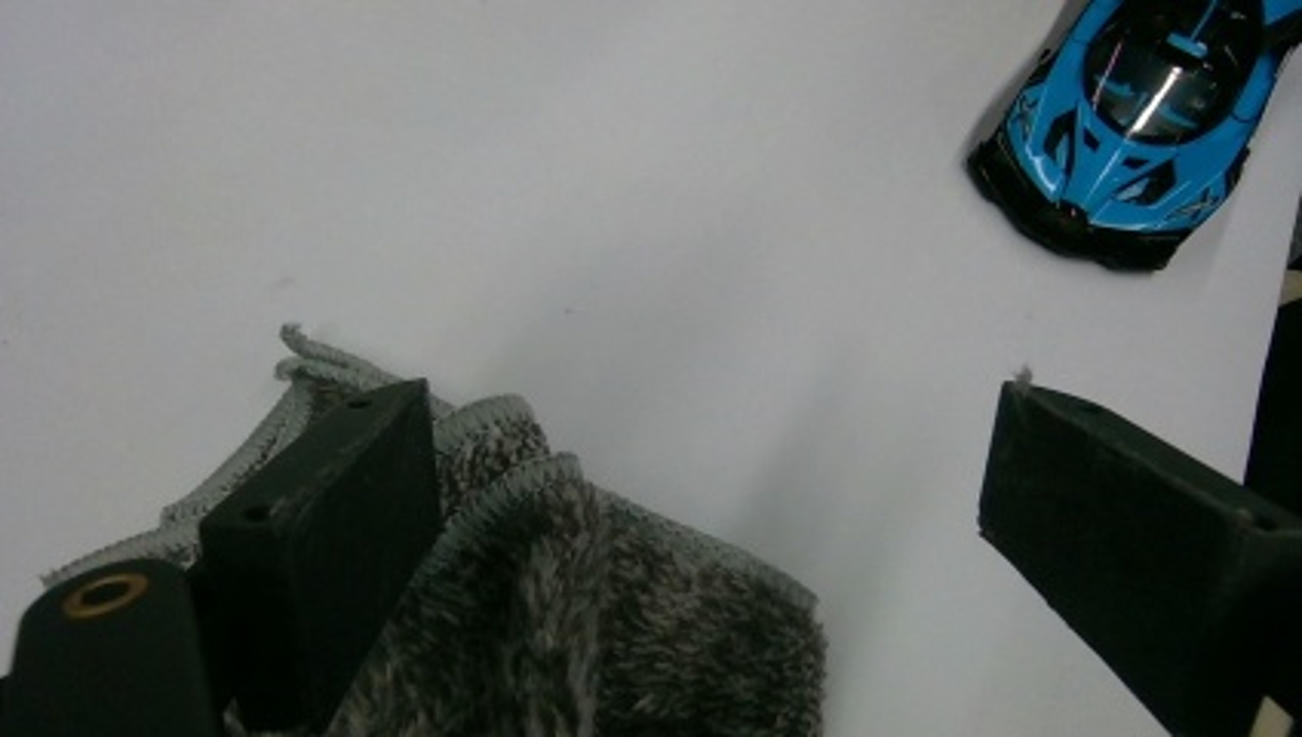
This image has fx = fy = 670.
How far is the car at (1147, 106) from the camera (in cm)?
19.7
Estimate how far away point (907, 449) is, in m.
0.178
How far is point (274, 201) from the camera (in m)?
0.202
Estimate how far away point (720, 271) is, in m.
0.199
